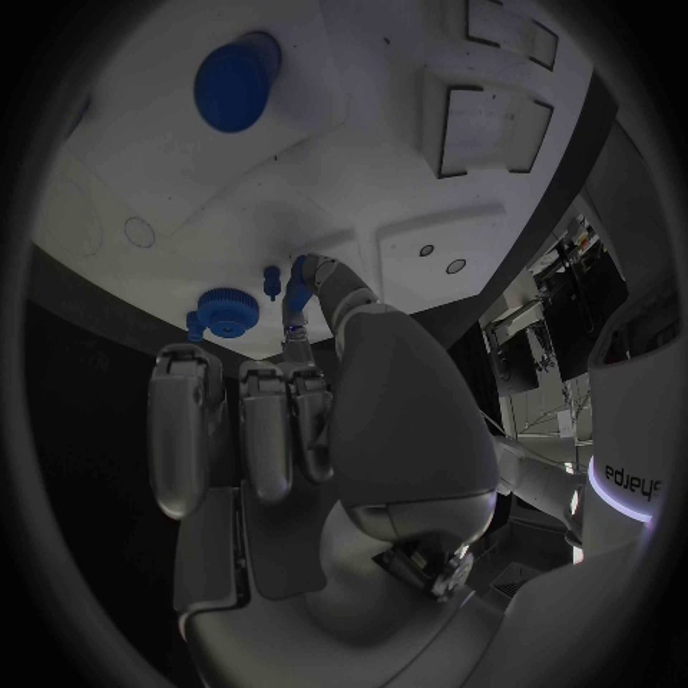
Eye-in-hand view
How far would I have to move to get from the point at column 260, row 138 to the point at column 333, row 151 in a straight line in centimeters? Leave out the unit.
3.4
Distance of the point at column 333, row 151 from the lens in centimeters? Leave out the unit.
7.6
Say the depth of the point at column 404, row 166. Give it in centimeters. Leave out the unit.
8.6
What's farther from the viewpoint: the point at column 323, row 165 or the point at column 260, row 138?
point at column 323, row 165
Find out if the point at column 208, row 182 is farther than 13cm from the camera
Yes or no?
no
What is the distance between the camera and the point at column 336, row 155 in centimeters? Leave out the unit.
7.8
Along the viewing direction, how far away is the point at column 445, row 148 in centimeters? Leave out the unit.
6.2
